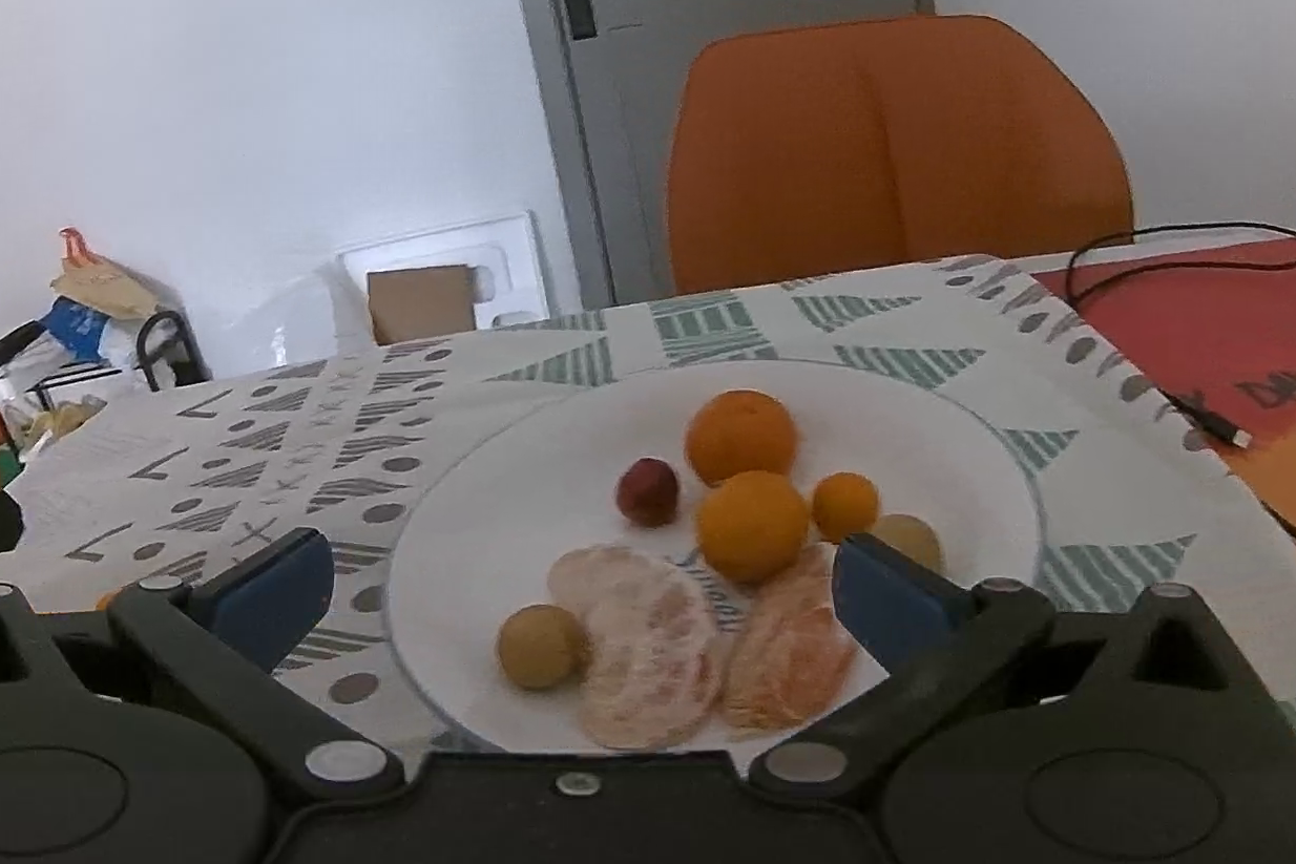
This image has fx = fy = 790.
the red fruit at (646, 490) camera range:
29 centimeters.
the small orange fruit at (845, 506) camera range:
25 centimeters.
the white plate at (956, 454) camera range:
25 centimeters.
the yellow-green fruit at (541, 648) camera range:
22 centimeters.
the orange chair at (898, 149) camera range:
72 centimeters.
